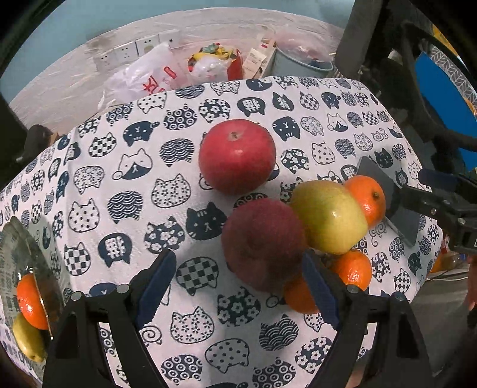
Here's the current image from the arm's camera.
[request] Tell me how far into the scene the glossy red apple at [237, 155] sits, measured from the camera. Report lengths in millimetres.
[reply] Close to 144mm.
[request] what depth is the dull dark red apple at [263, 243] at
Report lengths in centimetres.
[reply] 11.7cm or so.
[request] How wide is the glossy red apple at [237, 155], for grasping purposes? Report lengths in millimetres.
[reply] It measures about 69mm.
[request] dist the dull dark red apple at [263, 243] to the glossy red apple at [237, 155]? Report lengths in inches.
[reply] roughly 2.8in
